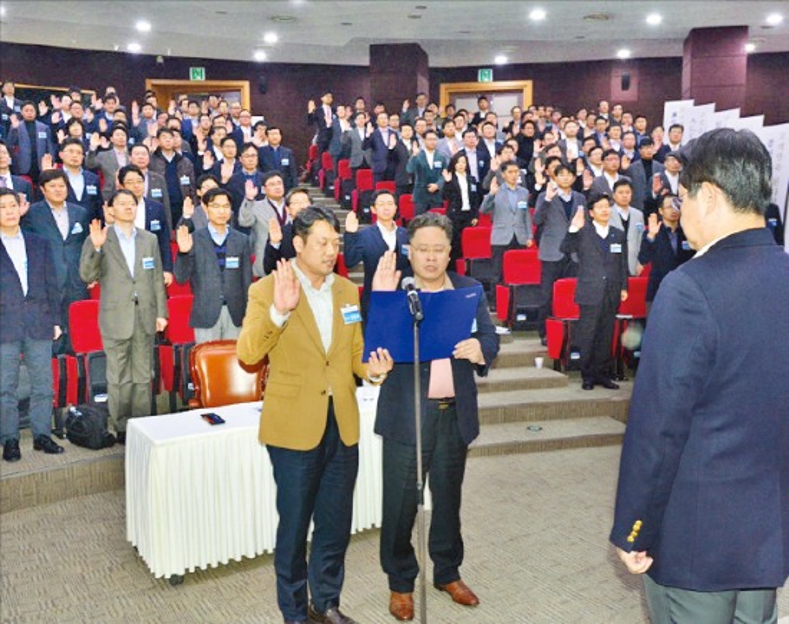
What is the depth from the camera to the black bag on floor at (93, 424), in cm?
410.2
